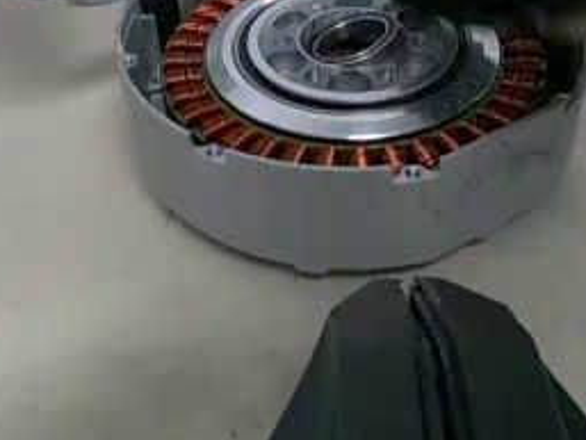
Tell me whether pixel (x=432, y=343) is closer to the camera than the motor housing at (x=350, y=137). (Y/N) Y
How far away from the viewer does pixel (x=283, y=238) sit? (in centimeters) 15.9 cm
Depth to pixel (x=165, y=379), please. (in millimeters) 152 mm
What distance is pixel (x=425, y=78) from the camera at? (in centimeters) 17.0 cm
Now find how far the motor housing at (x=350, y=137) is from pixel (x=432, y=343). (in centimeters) 8.4 cm
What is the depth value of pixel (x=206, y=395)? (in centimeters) 14.9 cm
